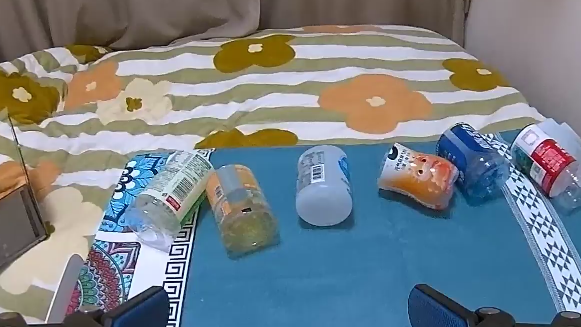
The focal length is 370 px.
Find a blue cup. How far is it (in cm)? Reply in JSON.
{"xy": [473, 161], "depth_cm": 39.6}
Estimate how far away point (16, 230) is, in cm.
66.3
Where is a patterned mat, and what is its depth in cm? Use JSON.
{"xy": [137, 268], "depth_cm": 38.2}
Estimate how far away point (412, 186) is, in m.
0.40
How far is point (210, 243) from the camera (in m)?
0.40
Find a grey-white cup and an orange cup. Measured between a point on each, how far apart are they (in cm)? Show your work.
Grey-white cup: at (324, 185), depth ~ 37.5 cm
Orange cup: at (419, 178), depth ~ 39.0 cm
Gap in the image plane ~ 10.7 cm
Depth gap = 39.0 - 37.5 = 1.5 cm
Total distance = sqrt(gap in the image plane**2 + depth gap**2) = sqrt(10.7**2 + 1.5**2) = 10.8 cm
